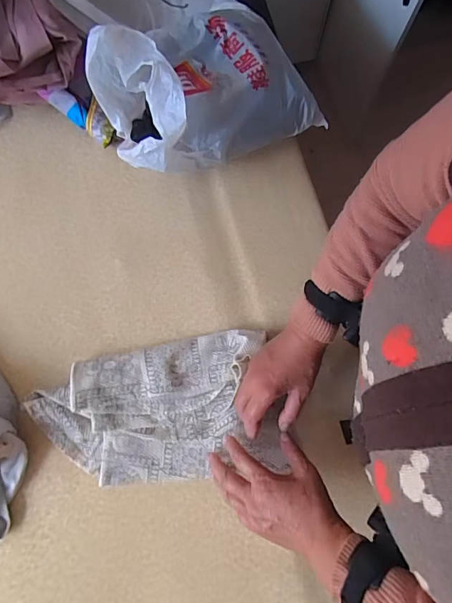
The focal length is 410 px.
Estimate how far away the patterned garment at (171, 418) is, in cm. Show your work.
Edge pixels: (24, 403), (247, 365)
Real span: about 30.9 cm
Apparent span = sqrt((247 - 24)^2 + (403 - 365)^2) = 226 px
Distance from the camera = focal length * real span / apparent span = 410 * 30.9 / 226 = 56.1 cm
